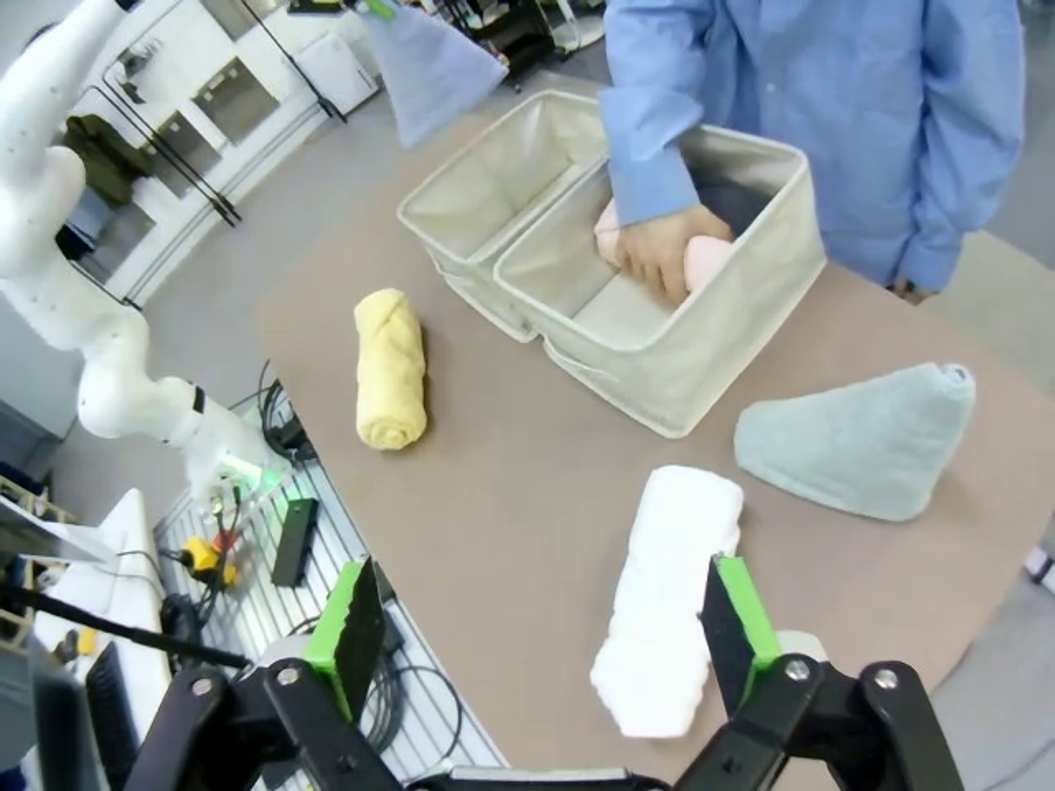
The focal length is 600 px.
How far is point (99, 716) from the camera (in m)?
0.815
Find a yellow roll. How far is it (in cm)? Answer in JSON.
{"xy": [389, 412], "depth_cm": 66.2}
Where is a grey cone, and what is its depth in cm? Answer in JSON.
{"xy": [866, 449], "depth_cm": 37.8}
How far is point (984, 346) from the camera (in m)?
1.294
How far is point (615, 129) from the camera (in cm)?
55.6
